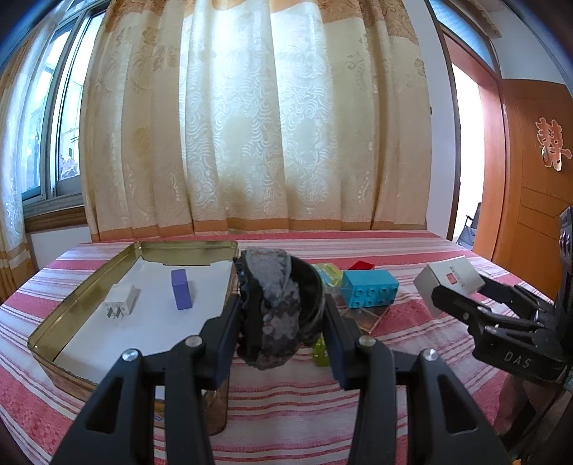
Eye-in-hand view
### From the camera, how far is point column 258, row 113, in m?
Around 0.444 metres

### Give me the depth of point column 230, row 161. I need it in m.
Around 0.518 metres

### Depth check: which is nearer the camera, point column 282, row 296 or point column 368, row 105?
Point column 282, row 296

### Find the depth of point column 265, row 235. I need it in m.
Around 0.553 metres

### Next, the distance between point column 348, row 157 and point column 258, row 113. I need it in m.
Around 0.269 metres

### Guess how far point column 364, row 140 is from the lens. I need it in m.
Around 0.524 metres

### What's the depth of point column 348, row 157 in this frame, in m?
Around 0.548 metres

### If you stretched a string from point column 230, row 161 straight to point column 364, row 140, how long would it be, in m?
Around 0.367 metres

